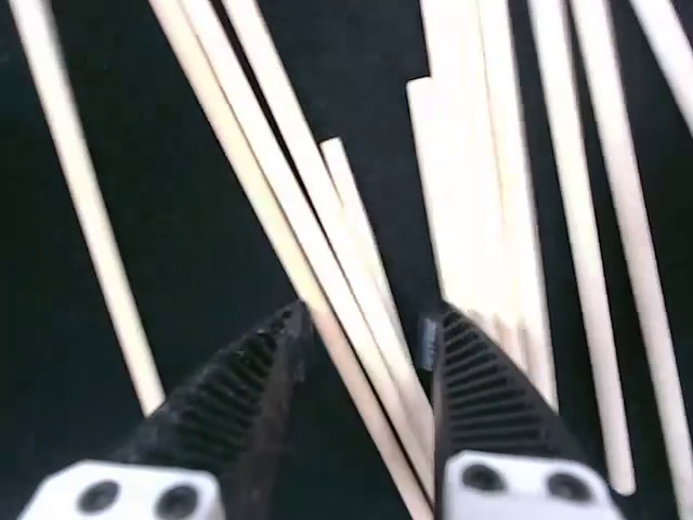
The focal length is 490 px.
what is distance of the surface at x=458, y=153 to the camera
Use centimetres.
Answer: 11.8 cm
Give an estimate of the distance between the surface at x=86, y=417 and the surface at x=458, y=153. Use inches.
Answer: 4.9 in
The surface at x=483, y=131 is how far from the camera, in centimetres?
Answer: 11.6 cm
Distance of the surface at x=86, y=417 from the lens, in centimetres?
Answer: 13.8 cm
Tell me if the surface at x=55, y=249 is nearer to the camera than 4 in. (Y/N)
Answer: N
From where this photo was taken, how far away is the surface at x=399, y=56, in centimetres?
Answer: 11.3 cm
